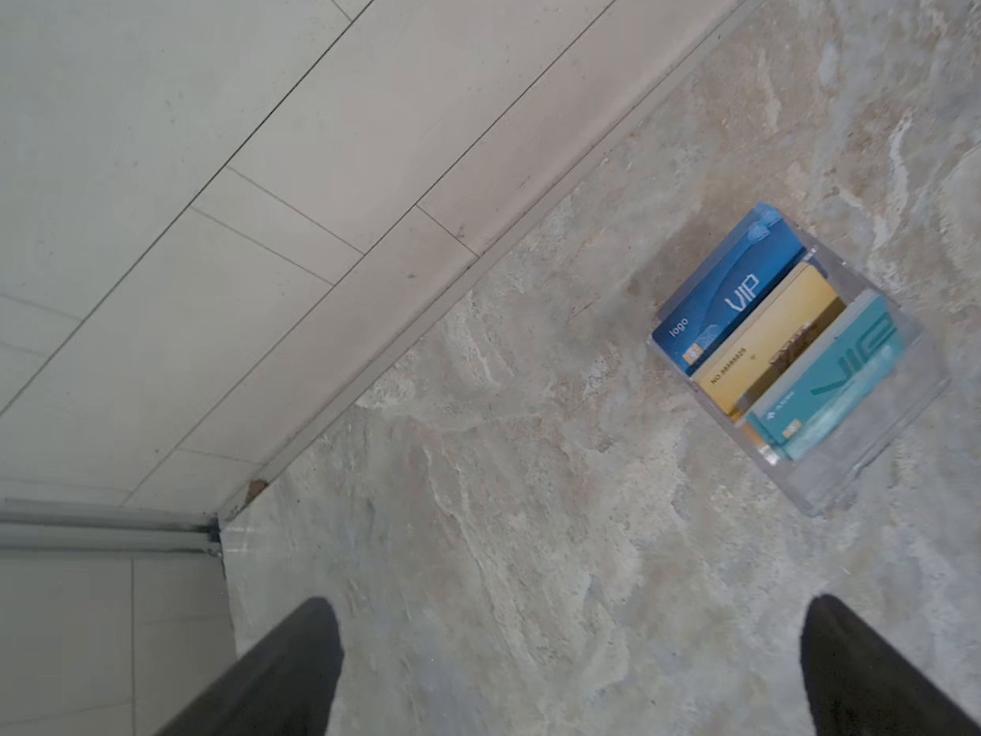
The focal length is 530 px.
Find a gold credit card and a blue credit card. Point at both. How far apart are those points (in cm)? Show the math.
Gold credit card: at (802, 303), depth ≈ 28.9 cm
Blue credit card: at (755, 258), depth ≈ 29.9 cm
Offset in the image plane ≈ 3.3 cm
Depth offset = 29.9 − 28.9 = 1.0 cm
Straight-line distance = √(offset in the image plane² + depth offset²) = √(3.3² + 1.0²) = 3.4 cm
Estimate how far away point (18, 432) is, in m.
0.40
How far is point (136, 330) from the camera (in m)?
0.40
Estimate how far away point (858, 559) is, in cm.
28.4
